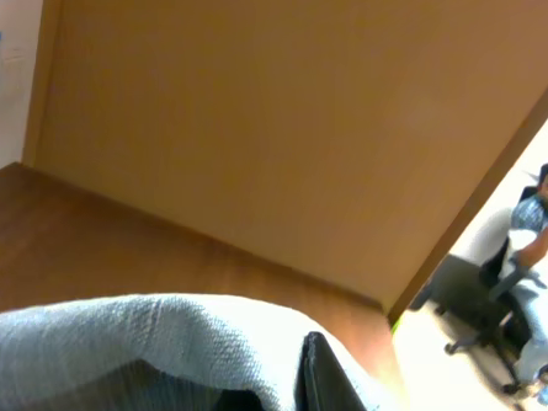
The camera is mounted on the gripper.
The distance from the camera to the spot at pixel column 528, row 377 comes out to 231.6 centimetres.
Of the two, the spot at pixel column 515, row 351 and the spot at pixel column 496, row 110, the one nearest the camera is the spot at pixel column 496, row 110.
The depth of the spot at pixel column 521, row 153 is 71.0 centimetres.
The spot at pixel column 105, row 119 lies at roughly 77.4 centimetres from the camera.
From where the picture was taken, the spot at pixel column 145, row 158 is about 79.9 centimetres away.
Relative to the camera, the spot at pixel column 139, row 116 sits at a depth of 76.5 centimetres.
